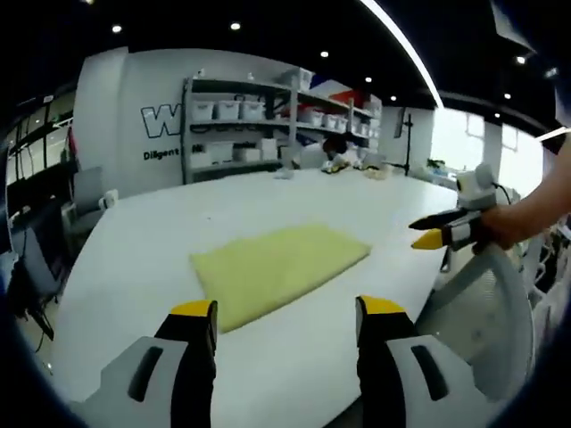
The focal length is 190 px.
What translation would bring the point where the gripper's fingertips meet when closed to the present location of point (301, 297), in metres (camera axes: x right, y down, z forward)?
(0.023, 0.090, 0.173)

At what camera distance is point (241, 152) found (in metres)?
2.514

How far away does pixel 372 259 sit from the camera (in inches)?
15.69

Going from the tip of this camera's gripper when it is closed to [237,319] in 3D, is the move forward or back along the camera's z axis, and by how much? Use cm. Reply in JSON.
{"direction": "forward", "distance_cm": 11.7}

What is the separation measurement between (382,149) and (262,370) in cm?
606.3

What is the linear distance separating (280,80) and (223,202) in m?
3.096

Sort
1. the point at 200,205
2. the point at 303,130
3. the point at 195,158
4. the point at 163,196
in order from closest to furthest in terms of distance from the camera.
the point at 200,205, the point at 163,196, the point at 195,158, the point at 303,130

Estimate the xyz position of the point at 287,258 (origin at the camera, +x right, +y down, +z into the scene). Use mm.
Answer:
(-3, 95, 400)

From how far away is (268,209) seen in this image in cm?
67.0

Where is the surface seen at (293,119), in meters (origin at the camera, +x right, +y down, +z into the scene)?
(0.056, -1.366, 2.527)

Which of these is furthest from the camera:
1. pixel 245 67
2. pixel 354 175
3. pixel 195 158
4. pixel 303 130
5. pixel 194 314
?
pixel 303 130

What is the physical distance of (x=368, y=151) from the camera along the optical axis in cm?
428.3

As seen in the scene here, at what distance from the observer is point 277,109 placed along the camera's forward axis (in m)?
3.007

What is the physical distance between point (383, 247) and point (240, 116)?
2.368 m

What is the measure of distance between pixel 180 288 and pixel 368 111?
5.025 m

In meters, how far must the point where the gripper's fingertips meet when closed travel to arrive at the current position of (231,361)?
0.162

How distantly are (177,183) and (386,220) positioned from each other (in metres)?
2.647

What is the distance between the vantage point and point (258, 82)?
204.7 centimetres

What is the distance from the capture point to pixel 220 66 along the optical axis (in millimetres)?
2140

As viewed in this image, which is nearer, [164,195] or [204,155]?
[164,195]

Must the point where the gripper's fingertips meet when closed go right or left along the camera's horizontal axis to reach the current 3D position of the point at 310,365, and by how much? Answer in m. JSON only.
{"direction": "right", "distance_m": 0.030}

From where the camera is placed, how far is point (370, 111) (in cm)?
418.3

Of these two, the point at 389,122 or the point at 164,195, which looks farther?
the point at 389,122

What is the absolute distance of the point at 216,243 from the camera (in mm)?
439

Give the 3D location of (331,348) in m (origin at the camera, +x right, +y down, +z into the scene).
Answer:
(0.057, 0.180, 0.203)

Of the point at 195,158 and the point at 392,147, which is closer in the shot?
the point at 195,158

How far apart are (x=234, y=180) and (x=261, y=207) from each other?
50.9cm
